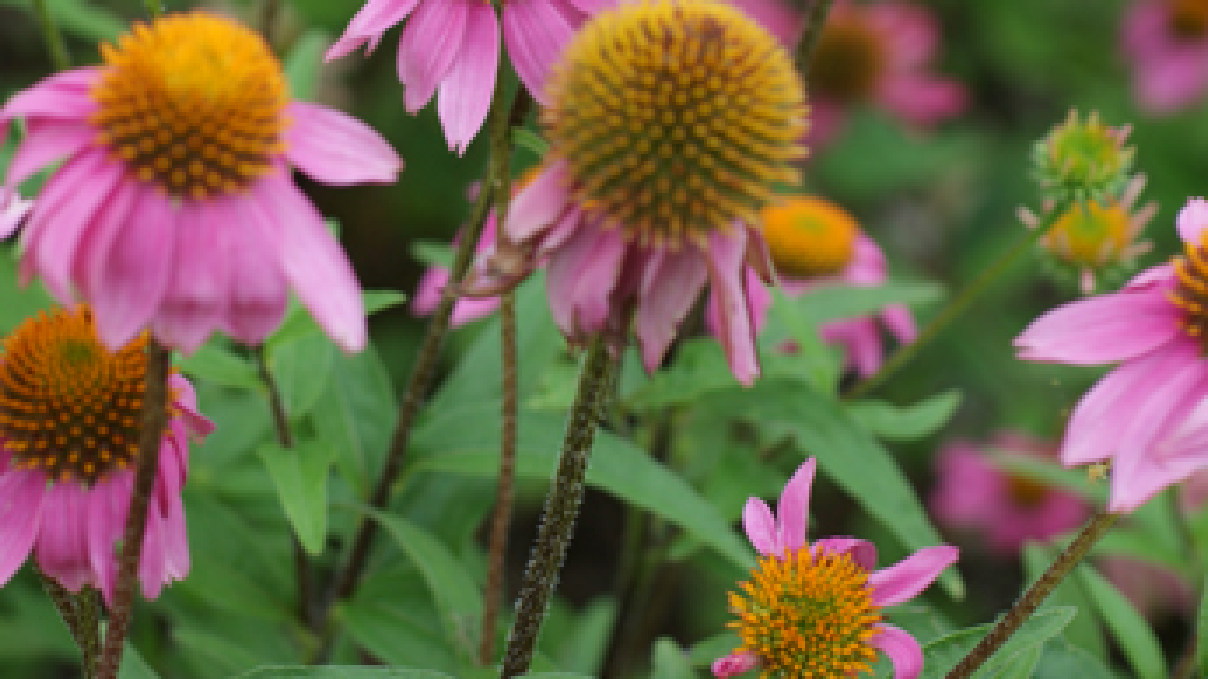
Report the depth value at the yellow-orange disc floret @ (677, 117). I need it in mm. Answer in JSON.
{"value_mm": 317}
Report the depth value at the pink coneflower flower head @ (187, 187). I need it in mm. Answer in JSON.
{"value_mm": 321}
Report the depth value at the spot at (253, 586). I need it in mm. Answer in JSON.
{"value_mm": 463}
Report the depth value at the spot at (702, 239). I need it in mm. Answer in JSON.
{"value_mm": 321}
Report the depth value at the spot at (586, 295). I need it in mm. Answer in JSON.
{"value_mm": 324}
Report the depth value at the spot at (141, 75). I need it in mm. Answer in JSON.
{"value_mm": 321}
